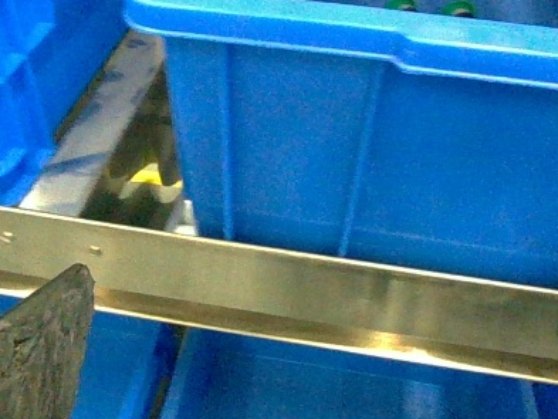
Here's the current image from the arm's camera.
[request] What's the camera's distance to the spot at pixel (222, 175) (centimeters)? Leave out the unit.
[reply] 29.2
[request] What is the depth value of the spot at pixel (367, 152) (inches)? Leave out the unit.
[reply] 10.3
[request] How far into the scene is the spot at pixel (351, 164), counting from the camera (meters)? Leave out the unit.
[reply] 0.271
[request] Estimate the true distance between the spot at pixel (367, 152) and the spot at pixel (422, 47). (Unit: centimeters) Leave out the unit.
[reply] 6.6
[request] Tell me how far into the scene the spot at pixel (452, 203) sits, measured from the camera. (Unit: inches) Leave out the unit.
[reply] 11.0
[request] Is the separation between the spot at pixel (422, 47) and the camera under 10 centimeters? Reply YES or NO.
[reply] NO.
